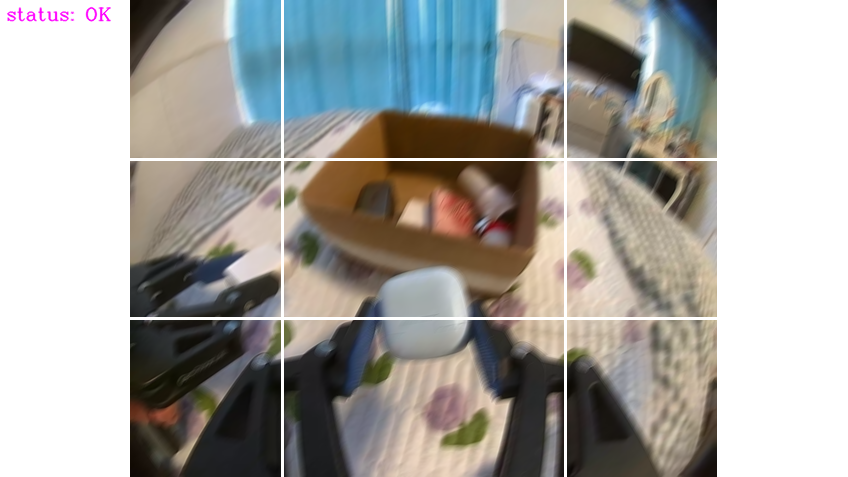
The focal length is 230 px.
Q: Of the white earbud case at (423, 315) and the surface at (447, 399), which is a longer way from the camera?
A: the surface at (447, 399)
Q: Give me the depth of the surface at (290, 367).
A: 63 millimetres
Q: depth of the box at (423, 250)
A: 184 millimetres
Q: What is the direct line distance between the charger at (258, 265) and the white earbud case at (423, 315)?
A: 121 millimetres
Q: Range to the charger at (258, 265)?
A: 128 millimetres
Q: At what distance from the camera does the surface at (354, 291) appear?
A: 249 millimetres
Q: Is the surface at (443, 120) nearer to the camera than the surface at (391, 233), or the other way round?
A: the surface at (391, 233)
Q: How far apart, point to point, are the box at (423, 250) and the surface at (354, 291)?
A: 114 millimetres
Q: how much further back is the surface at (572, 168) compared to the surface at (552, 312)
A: 156 millimetres
